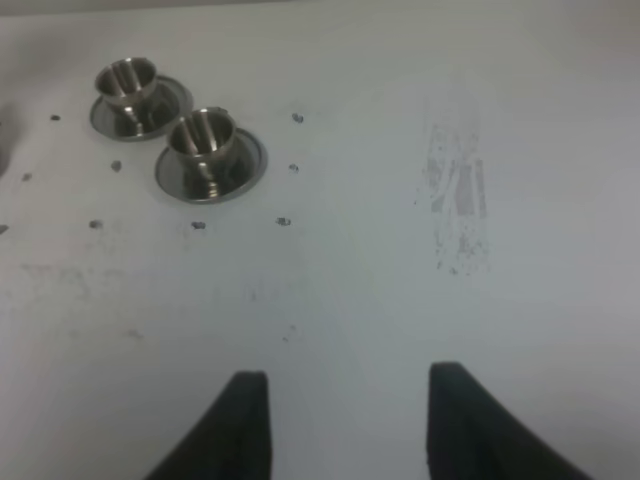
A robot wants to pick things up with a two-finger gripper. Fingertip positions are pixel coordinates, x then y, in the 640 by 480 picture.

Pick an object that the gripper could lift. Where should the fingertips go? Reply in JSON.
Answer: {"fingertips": [[95, 114], [179, 87]]}

